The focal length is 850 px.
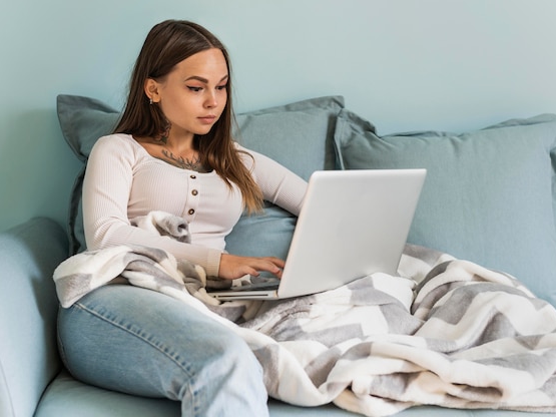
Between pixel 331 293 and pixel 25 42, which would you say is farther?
pixel 25 42

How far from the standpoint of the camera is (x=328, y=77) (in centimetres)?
221

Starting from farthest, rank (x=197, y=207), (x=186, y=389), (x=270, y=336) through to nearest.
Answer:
(x=197, y=207) > (x=270, y=336) > (x=186, y=389)

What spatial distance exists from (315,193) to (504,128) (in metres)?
0.83

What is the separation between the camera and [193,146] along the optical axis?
78.0 inches

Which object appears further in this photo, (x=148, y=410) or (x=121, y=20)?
(x=121, y=20)

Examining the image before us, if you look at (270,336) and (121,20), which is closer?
(270,336)

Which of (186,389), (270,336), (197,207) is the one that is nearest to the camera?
(186,389)

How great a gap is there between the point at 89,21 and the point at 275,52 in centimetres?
48

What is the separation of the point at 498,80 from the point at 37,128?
120cm

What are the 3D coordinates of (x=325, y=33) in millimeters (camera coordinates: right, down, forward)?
(122, -453, 2191)

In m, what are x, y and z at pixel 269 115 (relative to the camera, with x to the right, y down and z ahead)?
(-0.02, -0.23, 2.08)

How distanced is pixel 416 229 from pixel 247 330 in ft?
2.09

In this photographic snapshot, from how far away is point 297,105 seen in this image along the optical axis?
85.0 inches

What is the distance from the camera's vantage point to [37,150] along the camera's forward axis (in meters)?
2.18

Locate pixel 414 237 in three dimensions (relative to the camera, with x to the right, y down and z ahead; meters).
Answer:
(0.31, 0.07, 1.95)

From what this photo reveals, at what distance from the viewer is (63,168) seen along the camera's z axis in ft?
7.19

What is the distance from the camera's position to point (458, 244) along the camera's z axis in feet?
6.35

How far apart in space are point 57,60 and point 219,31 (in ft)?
1.38

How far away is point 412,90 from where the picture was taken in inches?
87.6

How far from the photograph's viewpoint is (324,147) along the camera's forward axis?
6.88ft

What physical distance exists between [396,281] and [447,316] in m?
0.14

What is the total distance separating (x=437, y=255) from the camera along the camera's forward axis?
188cm
